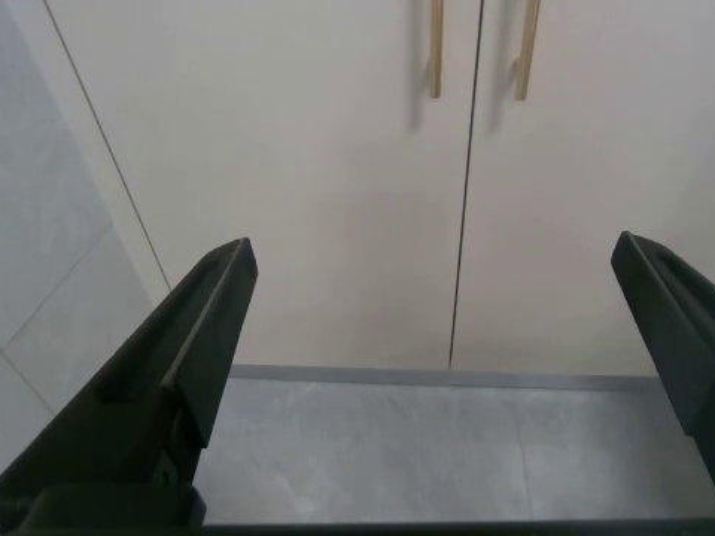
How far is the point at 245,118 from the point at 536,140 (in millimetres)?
310

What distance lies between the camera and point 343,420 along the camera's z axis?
0.88 meters

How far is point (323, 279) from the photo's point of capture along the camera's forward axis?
676mm

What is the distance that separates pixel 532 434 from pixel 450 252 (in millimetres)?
408

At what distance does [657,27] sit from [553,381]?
0.63 m

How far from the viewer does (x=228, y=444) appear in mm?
860

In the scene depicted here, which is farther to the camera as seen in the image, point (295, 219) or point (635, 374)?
point (635, 374)

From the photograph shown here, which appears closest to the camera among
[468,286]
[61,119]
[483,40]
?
[483,40]

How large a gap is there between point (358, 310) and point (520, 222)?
0.872ft

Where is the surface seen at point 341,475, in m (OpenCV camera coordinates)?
(-0.025, 0.340, 0.795)

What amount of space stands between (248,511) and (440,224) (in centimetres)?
53.8

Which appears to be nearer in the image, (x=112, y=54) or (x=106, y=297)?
(x=112, y=54)

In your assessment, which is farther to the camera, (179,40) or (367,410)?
(367,410)

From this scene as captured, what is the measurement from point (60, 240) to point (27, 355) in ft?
0.41

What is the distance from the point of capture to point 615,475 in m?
0.74

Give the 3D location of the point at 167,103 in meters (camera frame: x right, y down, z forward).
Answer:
(-0.198, -0.173, 0.530)

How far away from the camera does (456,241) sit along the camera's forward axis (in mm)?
609

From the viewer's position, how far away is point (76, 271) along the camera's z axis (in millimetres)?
587

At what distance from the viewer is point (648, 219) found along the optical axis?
0.55 m

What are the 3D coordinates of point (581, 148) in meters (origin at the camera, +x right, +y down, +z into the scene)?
(0.239, -0.128, 0.501)

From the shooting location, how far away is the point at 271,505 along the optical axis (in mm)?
767

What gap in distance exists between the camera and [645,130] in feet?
1.57

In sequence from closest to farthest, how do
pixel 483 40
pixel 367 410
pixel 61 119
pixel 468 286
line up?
pixel 483 40 → pixel 61 119 → pixel 468 286 → pixel 367 410
